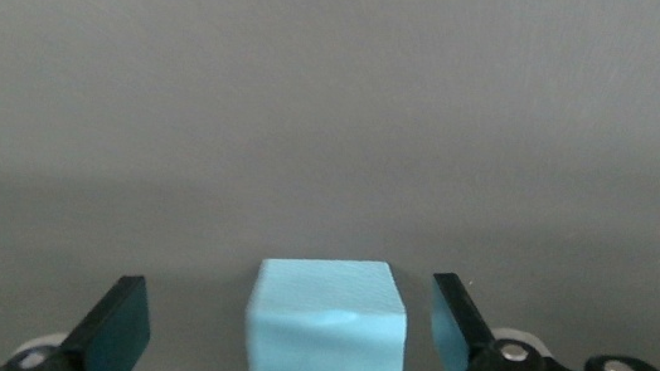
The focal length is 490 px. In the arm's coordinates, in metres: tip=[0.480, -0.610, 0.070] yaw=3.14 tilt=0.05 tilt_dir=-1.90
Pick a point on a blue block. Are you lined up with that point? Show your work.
Blue block: pixel (325, 321)
Where the gripper would land: (300, 236)
Error right in the picture ≈ 0.011 m
Error up in the picture ≈ -0.022 m
Picture right, in the arm's axes = (cos(yaw), sin(yaw)) = (cos(3.14), sin(3.14)) = (-1.000, 0.002)
Picture up, in the arm's axes = (-sin(yaw), cos(yaw)) = (-0.002, -1.000)
Move = error right × picture right + error up × picture up = 0.011 × (-1.000, 0.002) + (-0.022) × (-0.002, -1.000) = (-0.011, 0.022) m
Goal = tip + move = (0.480, -0.610) + (-0.011, 0.022) = (0.469, -0.588) m
Length of the move = √((-0.011)² + 0.022²) = 0.025 m
Lined up (within 0.02 m)? 0.025 ≥ 0.02, so no
